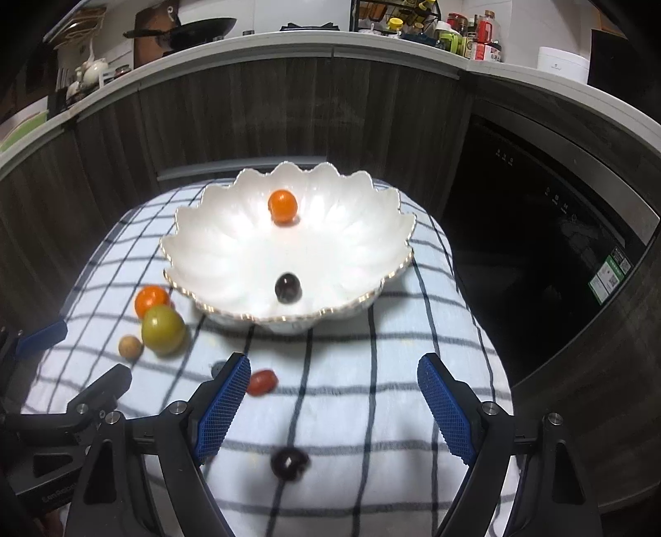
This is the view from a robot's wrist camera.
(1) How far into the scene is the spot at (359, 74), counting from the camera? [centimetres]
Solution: 49.7
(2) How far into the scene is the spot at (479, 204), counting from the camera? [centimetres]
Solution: 58.5
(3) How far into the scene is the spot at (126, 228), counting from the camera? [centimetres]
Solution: 34.7
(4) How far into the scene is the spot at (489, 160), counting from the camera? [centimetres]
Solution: 49.7
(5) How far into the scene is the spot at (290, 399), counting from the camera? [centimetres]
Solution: 19.6
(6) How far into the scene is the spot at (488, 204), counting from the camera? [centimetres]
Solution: 54.4
